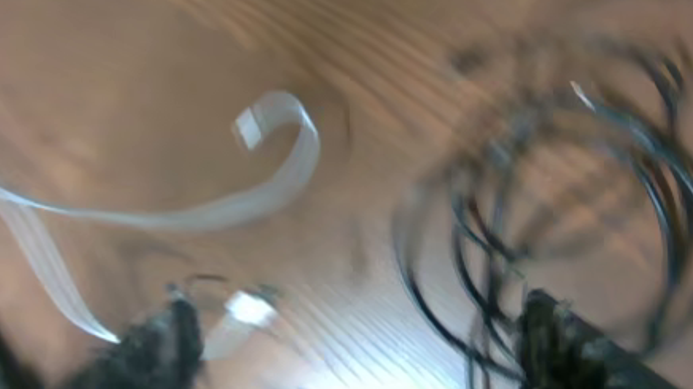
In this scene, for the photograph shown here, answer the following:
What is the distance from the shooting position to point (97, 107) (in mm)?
544

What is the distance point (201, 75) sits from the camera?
1.591 feet

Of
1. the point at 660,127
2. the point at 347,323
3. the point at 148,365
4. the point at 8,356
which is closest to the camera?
the point at 148,365

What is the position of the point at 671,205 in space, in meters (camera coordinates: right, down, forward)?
(0.190, 0.006, 0.300)

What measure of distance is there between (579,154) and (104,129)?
45.3 centimetres

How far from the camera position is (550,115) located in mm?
339

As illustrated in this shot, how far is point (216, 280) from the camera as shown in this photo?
435 millimetres

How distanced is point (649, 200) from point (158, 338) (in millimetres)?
303

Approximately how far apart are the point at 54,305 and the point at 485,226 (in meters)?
0.43

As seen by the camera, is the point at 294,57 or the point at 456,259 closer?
the point at 456,259

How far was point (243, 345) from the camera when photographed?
41.1cm

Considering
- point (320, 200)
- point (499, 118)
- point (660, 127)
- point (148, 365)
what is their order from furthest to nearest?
point (320, 200) > point (499, 118) > point (660, 127) > point (148, 365)

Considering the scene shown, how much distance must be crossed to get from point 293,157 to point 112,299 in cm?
22.4

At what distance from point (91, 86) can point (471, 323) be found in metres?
0.47

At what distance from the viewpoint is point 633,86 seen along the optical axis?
320 mm

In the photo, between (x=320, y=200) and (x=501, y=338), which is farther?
(x=320, y=200)

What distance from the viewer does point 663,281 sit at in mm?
296

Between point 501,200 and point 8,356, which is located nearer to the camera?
point 501,200

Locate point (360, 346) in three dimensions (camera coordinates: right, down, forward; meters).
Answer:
(0.010, 0.107, 0.370)

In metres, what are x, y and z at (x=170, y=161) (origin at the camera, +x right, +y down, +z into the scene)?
(-0.165, -0.032, 0.483)

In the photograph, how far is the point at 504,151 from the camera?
0.35 m

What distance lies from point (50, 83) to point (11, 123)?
7.3cm

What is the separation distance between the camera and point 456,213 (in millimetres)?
355
